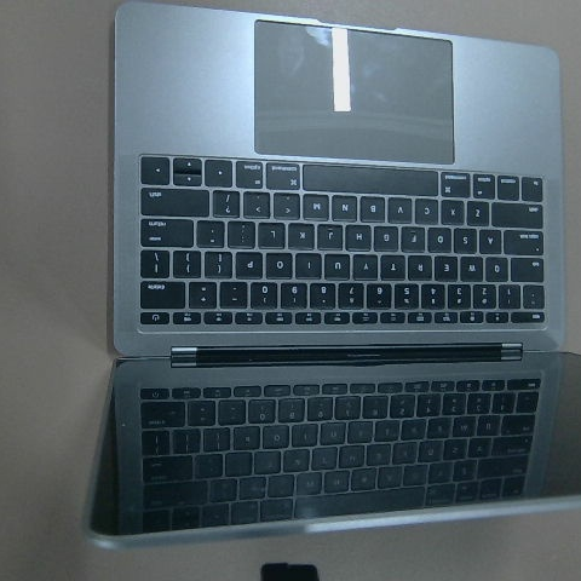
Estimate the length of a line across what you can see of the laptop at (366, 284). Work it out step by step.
Actual size ≈ 30.4 cm
Edge pixels: (114, 273), (563, 294)
Size in pixels = sqrt((563 - 114)^2 + (294 - 273)^2) = 449 px
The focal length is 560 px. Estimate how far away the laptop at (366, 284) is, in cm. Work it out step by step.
Distance = focal length * actual size / size in pixels = 560 * 30.4 / 449 = 37.9 cm
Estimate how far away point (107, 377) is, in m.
0.338
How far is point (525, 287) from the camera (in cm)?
38.5
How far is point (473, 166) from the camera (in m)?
0.380
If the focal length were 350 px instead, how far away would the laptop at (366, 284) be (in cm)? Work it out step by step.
Distance = focal length * actual size / size in pixels = 350 * 30.4 / 449 = 23.7 cm
